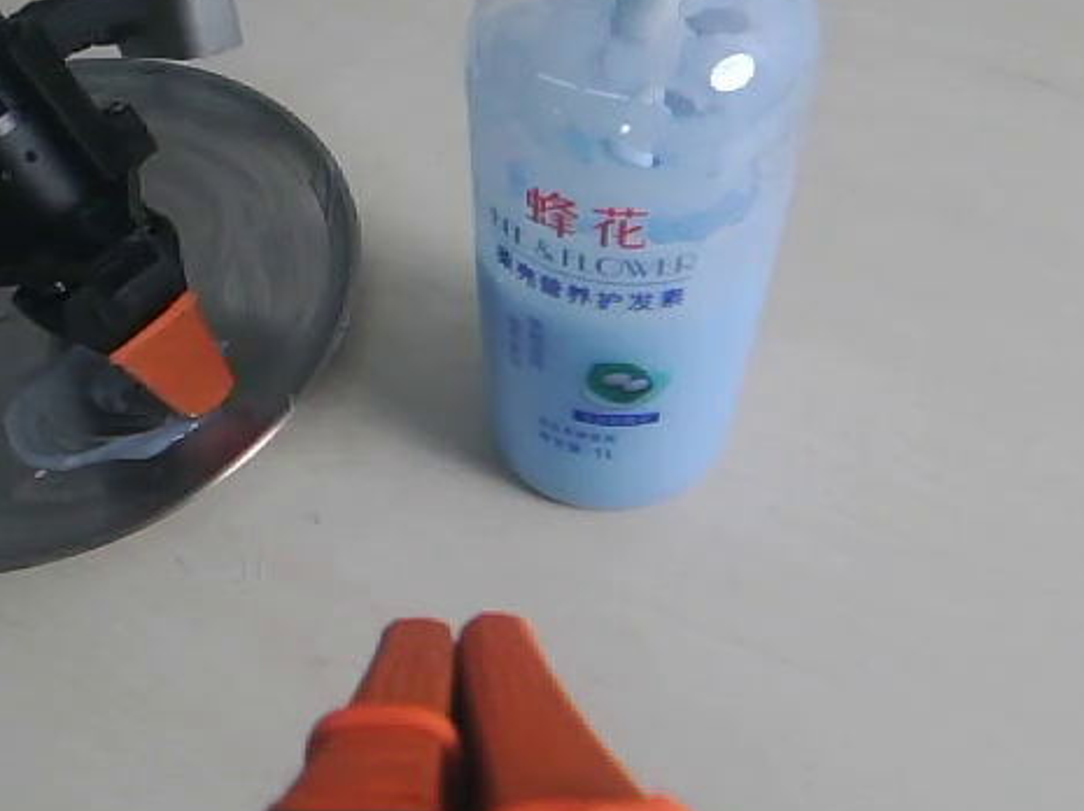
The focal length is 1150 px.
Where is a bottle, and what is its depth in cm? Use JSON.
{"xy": [644, 33], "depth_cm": 26.3}
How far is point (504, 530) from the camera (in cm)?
40.3
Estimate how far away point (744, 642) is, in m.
0.373
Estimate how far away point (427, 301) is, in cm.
46.4
